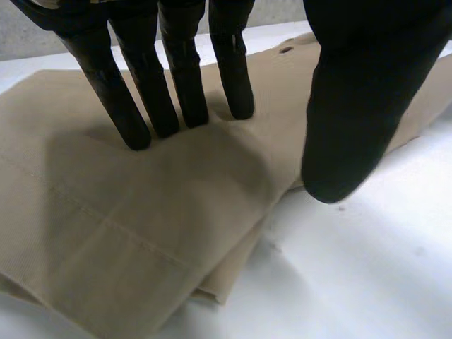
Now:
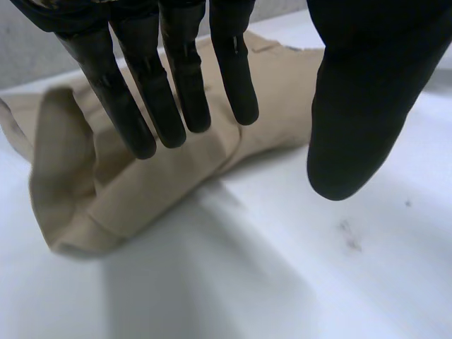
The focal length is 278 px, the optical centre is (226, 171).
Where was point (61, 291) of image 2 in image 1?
out of view
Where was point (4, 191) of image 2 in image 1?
out of view
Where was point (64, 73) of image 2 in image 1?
[39, 56]
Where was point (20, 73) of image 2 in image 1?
out of view
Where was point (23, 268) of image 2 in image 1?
out of view
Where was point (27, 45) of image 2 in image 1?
out of view
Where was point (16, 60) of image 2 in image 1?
out of view
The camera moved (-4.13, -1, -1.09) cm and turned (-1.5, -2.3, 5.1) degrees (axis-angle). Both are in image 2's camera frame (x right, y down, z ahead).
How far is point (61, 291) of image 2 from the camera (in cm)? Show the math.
Match in image 1: out of view, so can't triangulate
Depth by eye ≈ 26.2 cm
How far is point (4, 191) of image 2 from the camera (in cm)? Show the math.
Match in image 1: out of view, so can't triangulate
Depth by eye ≈ 34.7 cm
